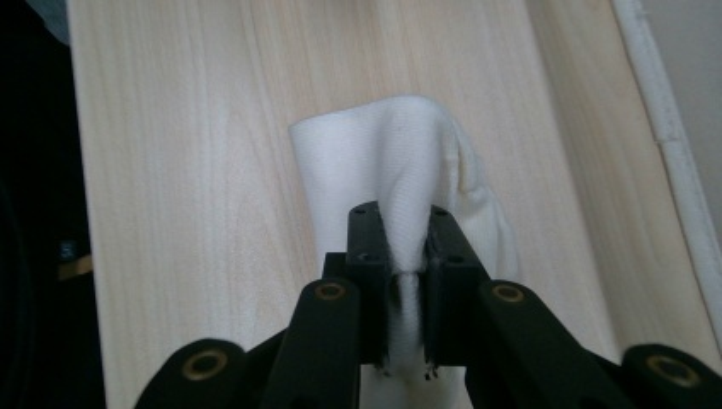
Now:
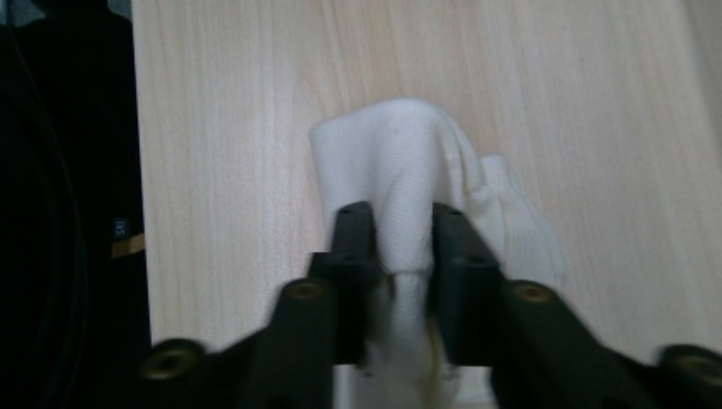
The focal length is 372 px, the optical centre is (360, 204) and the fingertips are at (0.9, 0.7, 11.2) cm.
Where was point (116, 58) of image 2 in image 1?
[56, 84]
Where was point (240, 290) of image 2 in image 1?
[185, 303]
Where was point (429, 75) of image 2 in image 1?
[340, 93]
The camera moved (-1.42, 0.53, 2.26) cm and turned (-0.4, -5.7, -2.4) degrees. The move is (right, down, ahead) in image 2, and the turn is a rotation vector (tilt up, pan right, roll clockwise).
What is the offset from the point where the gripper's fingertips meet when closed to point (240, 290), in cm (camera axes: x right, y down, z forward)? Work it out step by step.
In image 1: (185, 303)
Lens distortion: small, but there's too little parallax to triangulate reliably
Depth by eye ≈ 13.5 cm
Right of the camera = (x − centre x) × depth / focal length = (240 − 360) × 13.5 / 372 = -4.4 cm
Down from the camera = (y − centre y) × depth / focal length = (290 − 204) × 13.5 / 372 = 3.1 cm
Offset = (right, down, depth) − fingertips = (-4.4, 3.1, 13.5) − (0.9, 0.7, 11.2) = (-5.3, 2.4, 2.3) cm
Between the fingers? no
